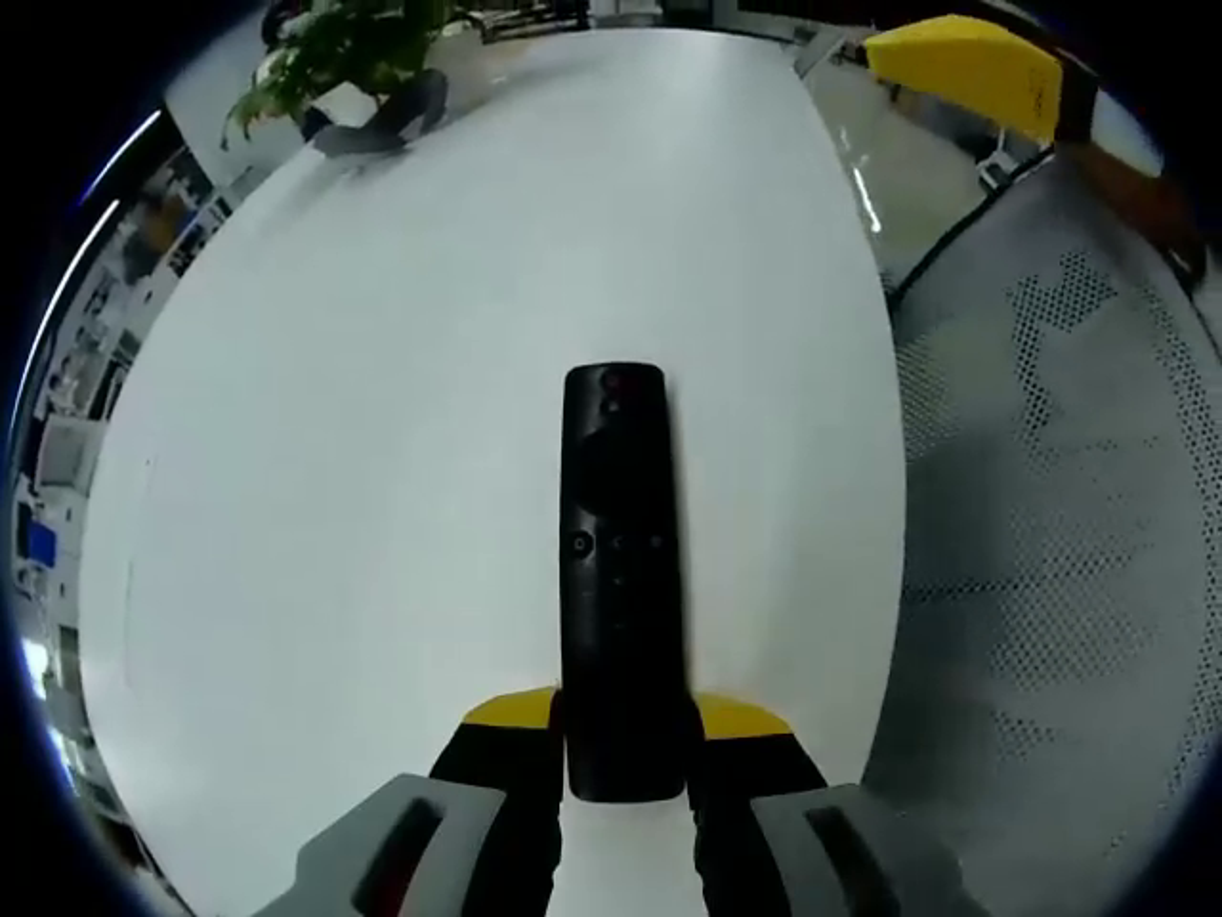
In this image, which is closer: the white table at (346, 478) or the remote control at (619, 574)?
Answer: the remote control
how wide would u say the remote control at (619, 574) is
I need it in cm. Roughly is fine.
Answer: 4 cm
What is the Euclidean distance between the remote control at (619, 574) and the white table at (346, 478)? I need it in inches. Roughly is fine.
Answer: 6 in
